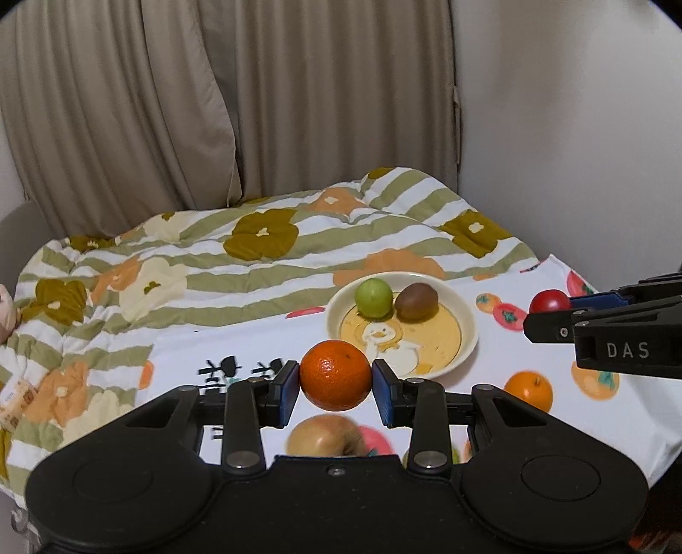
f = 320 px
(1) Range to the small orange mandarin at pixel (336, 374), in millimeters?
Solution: 138mm.
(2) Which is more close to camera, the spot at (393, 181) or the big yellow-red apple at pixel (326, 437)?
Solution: The big yellow-red apple at pixel (326, 437) is closer to the camera.
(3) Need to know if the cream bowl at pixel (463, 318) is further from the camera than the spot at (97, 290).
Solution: No.
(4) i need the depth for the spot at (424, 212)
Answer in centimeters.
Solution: It's about 108.3cm away.
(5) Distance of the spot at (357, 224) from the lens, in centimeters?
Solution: Depth: 97.6cm.
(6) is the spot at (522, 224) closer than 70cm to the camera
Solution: No.
